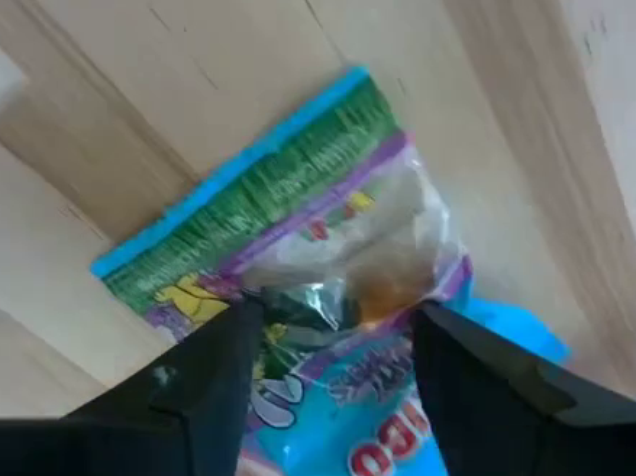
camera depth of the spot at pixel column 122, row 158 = 9.1 centimetres
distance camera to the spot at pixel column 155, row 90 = 8.6 centimetres
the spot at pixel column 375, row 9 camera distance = 8.5 centimetres
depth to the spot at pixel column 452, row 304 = 11.2 centimetres
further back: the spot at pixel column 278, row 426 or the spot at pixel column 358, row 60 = the spot at pixel column 278, row 426
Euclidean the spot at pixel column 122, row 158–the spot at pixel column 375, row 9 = 5.5 centimetres
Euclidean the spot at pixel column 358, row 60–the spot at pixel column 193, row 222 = 4.5 centimetres
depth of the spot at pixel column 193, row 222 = 9.6 centimetres
